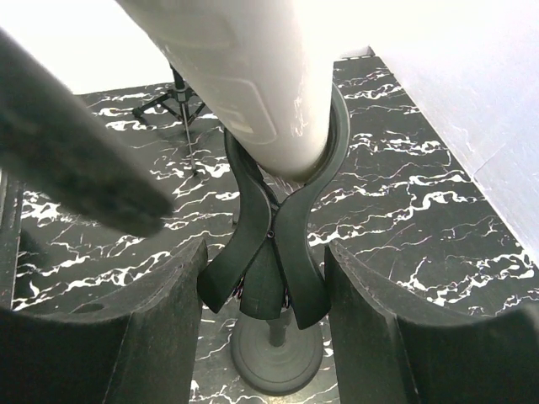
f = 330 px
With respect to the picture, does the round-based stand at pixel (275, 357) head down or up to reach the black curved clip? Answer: Up.
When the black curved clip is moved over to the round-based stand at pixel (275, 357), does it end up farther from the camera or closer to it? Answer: Farther.
